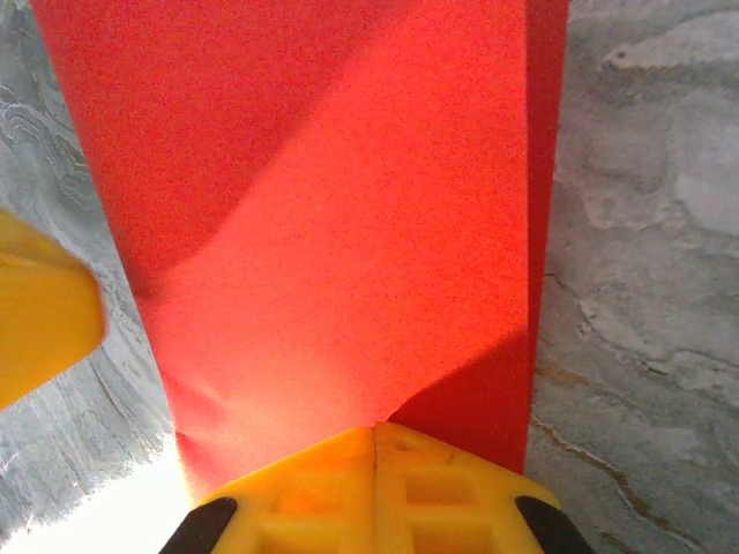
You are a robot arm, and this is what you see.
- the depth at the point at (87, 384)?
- about 169mm
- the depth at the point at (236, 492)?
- about 66mm
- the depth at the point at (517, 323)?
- about 75mm
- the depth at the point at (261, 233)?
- about 102mm
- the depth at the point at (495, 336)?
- about 77mm
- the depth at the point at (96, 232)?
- about 148mm
